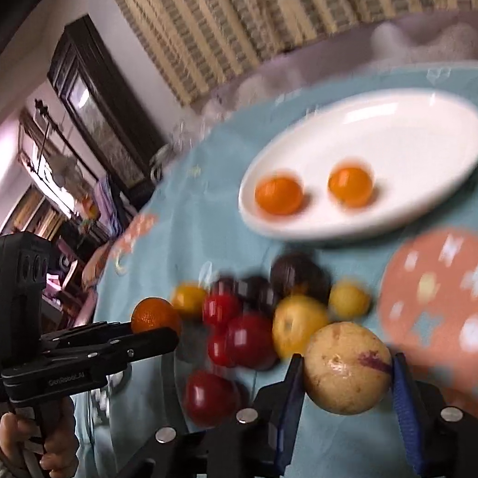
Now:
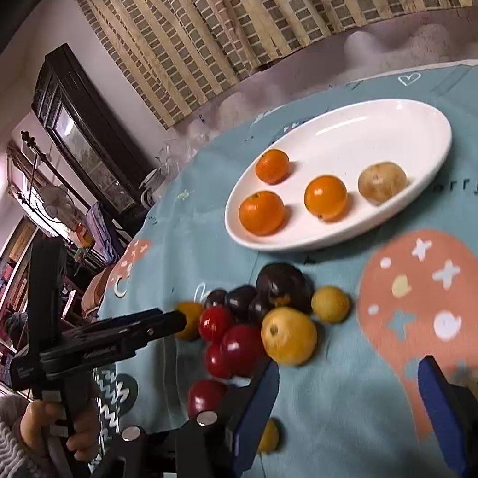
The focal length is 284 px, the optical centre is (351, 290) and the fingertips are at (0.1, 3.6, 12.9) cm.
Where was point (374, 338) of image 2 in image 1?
[396, 341]
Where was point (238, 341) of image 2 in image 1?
[245, 331]
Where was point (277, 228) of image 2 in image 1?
[294, 212]
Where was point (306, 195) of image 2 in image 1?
[328, 182]
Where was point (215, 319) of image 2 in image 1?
[221, 305]
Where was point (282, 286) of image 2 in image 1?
[299, 274]
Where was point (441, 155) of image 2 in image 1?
[476, 155]
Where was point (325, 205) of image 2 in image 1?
[348, 193]
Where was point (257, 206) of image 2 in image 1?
[274, 189]
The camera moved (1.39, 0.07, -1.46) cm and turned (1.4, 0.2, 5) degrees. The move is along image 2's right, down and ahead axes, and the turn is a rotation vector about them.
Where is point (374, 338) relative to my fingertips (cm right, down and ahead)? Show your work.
Same point in image 1: (396, 341)
Lens distortion: small
Without the rotation = (396, 341) rotated by (-1.4, -0.2, -5) degrees = (400, 344)
Parallax in x = 400 − 374 = 26 px
Pixels from centre = 400 − 351 = 49 px
Depth = (focal length × move right − pixels from centre × move ahead) ÷ parallax = (284 × 1.39 − 49 × (-1.46)) ÷ 26 = (394.76 − (-71.54)) ÷ 26 = 466.3 ÷ 26 = 17.9 cm
Right of the camera = (x − centre x) × depth ÷ focal length = (374 − 351) × 17.9 ÷ 284 = 1.4 cm
Down from the camera = (y − centre y) × depth ÷ focal length = (338 − 290) × 17.9 ÷ 284 = 3.0 cm
From the fingertips = (right, down, depth) − fingertips = (1.4, 3.0, 17.9) − (0.1, 3.6, 12.9) = (1.3, -0.6, 5.0) cm
Between the fingers? no
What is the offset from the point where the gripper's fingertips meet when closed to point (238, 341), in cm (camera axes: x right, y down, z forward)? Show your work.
Same point in image 1: (245, 331)
Lens distortion: too large to triangulate
Depth ≈ 17.9 cm
Right of the camera ≈ -7.6 cm
Down from the camera ≈ 3.4 cm
From the fingertips = (right, down, depth) − fingertips = (-7.6, 3.4, 17.9) − (0.1, 3.6, 12.9) = (-7.7, -0.2, 5.0) cm
Between the fingers? no
